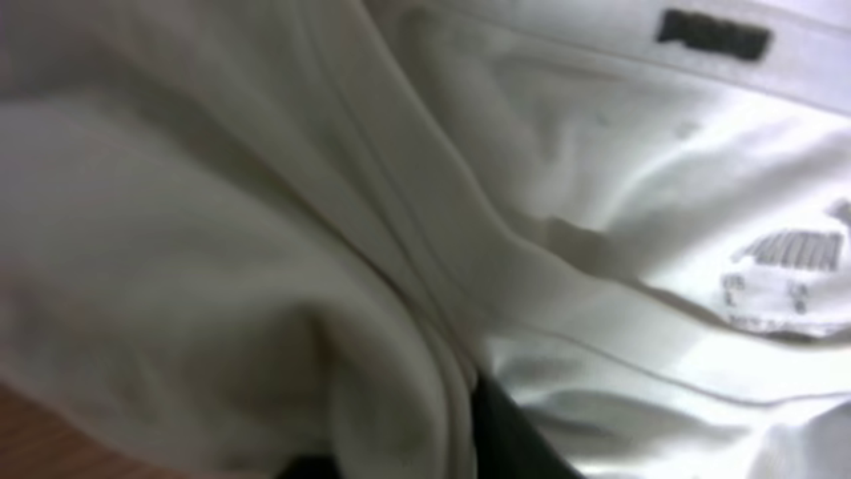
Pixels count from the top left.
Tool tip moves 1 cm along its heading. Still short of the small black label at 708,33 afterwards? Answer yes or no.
Yes
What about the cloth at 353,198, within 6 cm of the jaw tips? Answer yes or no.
Yes
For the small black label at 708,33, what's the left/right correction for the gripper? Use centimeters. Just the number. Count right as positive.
6.2
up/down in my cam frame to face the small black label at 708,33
up
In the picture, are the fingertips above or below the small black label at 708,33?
Below
